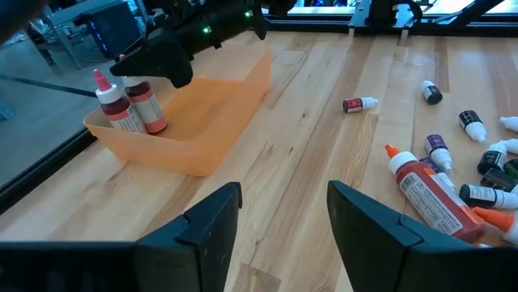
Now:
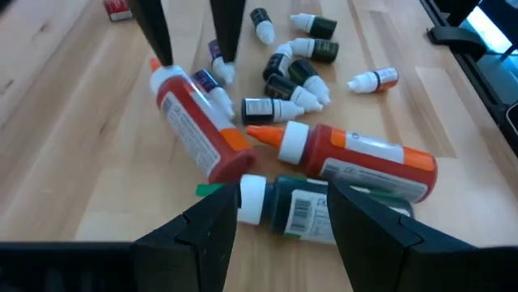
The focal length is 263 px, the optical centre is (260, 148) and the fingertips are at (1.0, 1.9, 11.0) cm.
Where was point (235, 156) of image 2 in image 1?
[474, 227]
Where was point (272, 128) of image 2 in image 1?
[500, 213]
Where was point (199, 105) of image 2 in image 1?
[439, 185]
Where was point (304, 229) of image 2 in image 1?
out of view
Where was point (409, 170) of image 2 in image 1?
out of view
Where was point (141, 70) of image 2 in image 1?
[371, 149]
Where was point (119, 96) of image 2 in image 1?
[358, 166]
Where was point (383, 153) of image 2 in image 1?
out of view
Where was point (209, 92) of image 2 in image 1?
[435, 174]
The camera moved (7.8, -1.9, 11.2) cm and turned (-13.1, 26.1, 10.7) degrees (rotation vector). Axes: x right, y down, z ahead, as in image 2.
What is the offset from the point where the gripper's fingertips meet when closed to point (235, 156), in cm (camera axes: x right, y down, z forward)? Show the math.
Same point in image 1: (474, 227)
Lens distortion: small
Corrected for the turn = (474, 227) rotated by (13.1, -26.1, -10.7) degrees = (322, 133)
Disparity in x = 322 - 235 = 87 px
Pixels from centre = 322 - 260 = 62 px
Depth = (focal length · move right - pixels from centre · move ahead) / disparity = (263 · 7.8 - 62 · 11.2) / 87 = (2051.4 - 694.4) / 87 = 1357 / 87 = 15.6 cm
Right of the camera = (x - centre x) · depth / focal length = (235 - 260) · 15.6 / 263 = -1.5 cm
Down from the camera = (y - centre y) · depth / focal length = (156 - 148) · 15.6 / 263 = 0.5 cm
From the fingertips = (right, down, depth) - fingertips = (-1.5, 0.5, 15.6) - (1.0, 1.9, 11.0) = (-2.5, -1.4, 4.6) cm
Is that point where the fingertips would close? no
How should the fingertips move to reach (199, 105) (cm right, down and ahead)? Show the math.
Same point in image 1: (439, 185)
Lens distortion: small
Corrected for the turn = (439, 185) rotated by (13.1, -26.1, -10.7) degrees = (296, 105)
Disparity in x = 296 - 199 = 97 px
Pixels from centre = 296 - 260 = 36 px
Depth = (focal length · move right - pixels from centre · move ahead) / disparity = (263 · 7.8 - 36 · 11.2) / 97 = (2051.4 - 403.2) / 97 = 1648.2 / 97 = 17.0 cm
Right of the camera = (x - centre x) · depth / focal length = (199 - 260) · 17.0 / 263 = -3.9 cm
Down from the camera = (y - centre y) · depth / focal length = (105 - 148) · 17.0 / 263 = -2.8 cm
From the fingertips = (right, down, depth) - fingertips = (-3.9, -2.8, 17.0) - (1.0, 1.9, 11.0) = (-4.9, -4.7, 6.0) cm
Is that point where the fingertips would close? no
